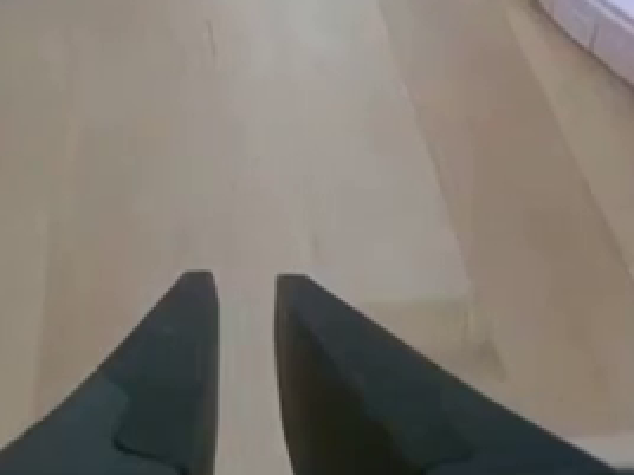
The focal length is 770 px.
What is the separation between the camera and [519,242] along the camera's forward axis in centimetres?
26.3

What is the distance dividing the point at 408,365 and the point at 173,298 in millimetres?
32

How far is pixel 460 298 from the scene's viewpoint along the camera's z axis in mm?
250

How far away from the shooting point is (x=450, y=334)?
242 mm

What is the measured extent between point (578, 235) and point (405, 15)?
12.6 cm

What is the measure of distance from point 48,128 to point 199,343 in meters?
0.246

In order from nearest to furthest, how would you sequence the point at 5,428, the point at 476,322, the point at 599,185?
1. the point at 5,428
2. the point at 476,322
3. the point at 599,185

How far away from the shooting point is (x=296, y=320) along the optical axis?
94mm

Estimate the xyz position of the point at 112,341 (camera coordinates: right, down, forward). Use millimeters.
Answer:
(-66, 33, 241)

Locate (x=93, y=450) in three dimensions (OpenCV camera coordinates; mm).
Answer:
(-18, 17, 59)

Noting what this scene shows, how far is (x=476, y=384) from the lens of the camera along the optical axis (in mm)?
233

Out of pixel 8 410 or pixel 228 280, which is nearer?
pixel 8 410

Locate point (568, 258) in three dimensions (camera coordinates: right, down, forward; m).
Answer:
(0.077, 0.006, 0.259)

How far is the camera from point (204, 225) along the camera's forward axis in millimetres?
269

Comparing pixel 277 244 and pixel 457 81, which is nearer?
pixel 277 244

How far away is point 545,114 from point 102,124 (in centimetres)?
16.8

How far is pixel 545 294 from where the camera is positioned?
251mm

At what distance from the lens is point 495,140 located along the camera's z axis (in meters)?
0.290

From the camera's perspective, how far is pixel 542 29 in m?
0.326

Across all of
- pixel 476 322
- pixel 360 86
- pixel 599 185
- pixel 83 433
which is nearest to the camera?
pixel 83 433

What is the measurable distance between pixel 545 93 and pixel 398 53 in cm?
5.8

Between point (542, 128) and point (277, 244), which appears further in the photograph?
point (542, 128)

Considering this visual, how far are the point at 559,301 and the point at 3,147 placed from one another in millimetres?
210
